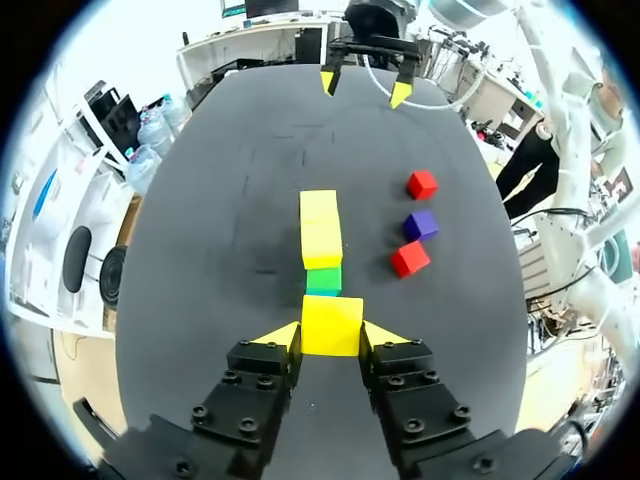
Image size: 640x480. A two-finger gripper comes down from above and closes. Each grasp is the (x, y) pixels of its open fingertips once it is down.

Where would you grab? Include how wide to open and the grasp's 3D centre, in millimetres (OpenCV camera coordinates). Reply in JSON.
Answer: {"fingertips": [[398, 188], [438, 189]], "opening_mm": 73, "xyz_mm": [136, -84, 289]}

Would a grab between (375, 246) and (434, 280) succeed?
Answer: Yes

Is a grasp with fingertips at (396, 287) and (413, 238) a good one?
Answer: No

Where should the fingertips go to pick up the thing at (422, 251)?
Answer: [[383, 256], [428, 268]]

